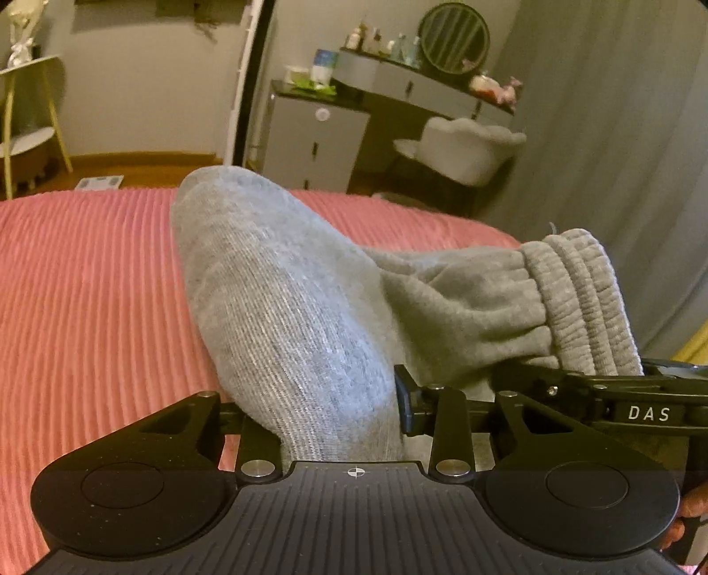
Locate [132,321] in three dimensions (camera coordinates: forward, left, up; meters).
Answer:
(0.273, 0.222, -0.033)

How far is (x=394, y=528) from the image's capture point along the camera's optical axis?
4.6cm

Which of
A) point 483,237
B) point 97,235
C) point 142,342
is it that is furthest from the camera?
point 483,237

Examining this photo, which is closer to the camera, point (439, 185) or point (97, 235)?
point (97, 235)

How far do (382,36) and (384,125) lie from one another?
50.5 centimetres

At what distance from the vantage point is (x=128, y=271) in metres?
0.313

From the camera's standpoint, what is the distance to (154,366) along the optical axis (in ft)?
0.820

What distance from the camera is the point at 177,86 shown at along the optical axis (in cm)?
120.4

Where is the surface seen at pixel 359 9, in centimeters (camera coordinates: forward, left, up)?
(114.4, -1.6, 131.7)

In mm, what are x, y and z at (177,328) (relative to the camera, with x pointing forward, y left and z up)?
(286, 173, -39)

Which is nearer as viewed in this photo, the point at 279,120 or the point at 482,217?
the point at 279,120

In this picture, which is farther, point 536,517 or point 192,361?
point 192,361

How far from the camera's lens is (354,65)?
1.158m

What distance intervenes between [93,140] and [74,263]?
5.150 feet

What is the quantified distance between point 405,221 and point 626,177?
1044 mm

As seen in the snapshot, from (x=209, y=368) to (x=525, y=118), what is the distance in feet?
5.540

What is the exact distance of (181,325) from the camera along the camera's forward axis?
0.290 meters

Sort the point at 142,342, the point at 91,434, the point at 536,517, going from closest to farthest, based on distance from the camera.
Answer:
the point at 536,517, the point at 91,434, the point at 142,342

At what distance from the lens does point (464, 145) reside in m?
1.199

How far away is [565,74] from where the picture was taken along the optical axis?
3.470 feet

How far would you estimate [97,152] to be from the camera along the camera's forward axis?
48.86 inches

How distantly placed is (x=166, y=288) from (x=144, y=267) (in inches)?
1.77

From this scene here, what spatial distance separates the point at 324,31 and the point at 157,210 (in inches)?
53.21
